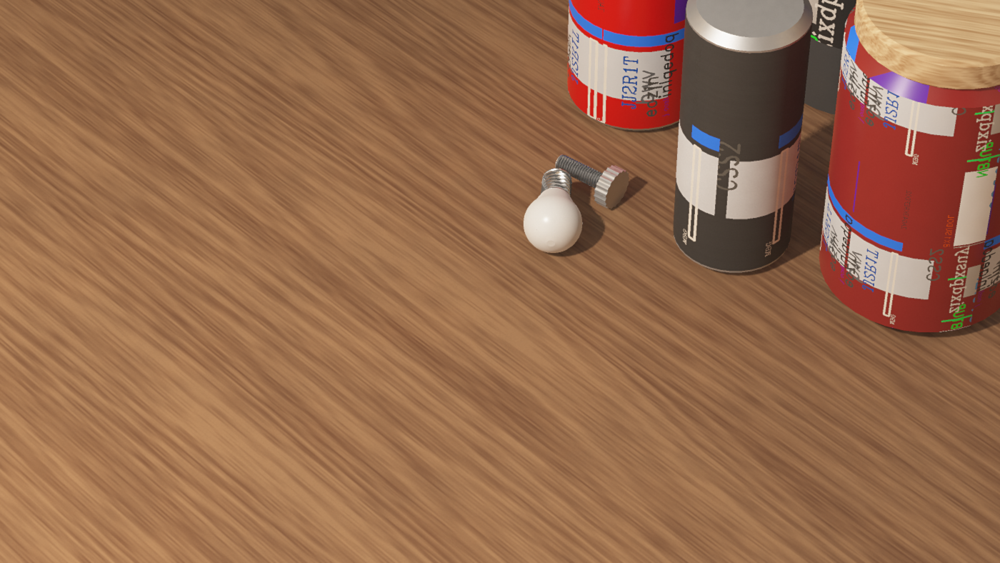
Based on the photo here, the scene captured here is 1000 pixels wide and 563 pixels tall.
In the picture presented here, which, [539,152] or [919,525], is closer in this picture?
[919,525]

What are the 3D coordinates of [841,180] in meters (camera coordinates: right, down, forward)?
(0.145, -0.043, 1.103)

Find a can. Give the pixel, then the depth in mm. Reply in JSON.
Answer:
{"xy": [740, 130], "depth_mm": 1098}

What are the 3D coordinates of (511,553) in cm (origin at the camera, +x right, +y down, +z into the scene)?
(0.4, 10.9, 104.5)

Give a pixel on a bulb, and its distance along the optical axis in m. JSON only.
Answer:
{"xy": [553, 214], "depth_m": 1.153}

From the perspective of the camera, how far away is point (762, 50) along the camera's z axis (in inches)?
42.08

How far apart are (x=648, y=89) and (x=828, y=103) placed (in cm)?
9.2

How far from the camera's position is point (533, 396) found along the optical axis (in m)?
1.107

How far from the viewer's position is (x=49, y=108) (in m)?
1.245

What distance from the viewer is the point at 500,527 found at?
1.055 metres

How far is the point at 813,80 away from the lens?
123.3 cm

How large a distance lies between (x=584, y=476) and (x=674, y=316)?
4.04 inches

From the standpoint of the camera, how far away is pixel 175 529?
1054mm

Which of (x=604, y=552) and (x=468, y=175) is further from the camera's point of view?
(x=468, y=175)

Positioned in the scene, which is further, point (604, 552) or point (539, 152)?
point (539, 152)

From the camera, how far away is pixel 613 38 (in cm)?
119.1

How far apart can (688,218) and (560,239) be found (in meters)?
0.057

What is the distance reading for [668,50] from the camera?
119.6cm
